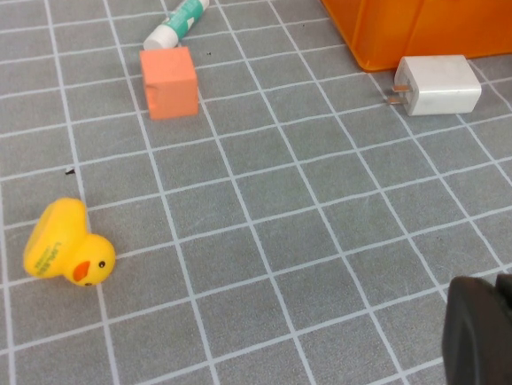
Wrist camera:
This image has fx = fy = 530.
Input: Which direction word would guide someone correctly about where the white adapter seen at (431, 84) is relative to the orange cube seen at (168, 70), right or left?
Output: right
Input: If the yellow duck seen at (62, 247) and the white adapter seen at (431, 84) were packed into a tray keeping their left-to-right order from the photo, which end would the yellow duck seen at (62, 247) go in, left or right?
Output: left
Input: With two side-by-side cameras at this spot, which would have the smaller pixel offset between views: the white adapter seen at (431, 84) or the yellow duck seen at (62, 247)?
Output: the white adapter
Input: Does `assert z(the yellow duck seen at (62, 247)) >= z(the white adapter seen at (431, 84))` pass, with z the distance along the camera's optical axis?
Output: no
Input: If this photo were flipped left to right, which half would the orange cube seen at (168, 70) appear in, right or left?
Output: right
